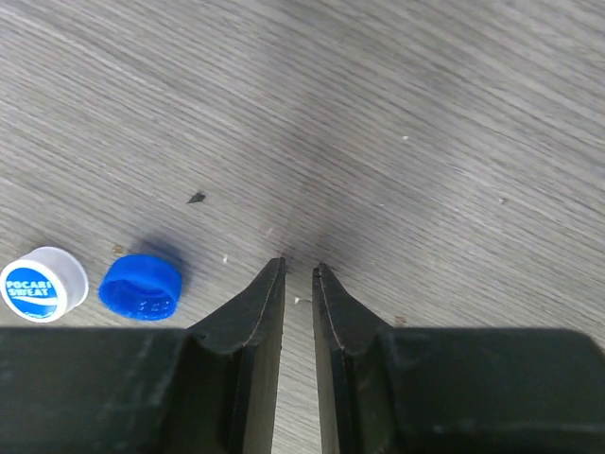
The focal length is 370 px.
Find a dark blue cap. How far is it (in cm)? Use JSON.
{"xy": [140, 287], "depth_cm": 15.0}
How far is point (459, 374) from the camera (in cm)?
3.2
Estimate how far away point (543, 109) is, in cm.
12.3
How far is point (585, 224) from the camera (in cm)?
13.3
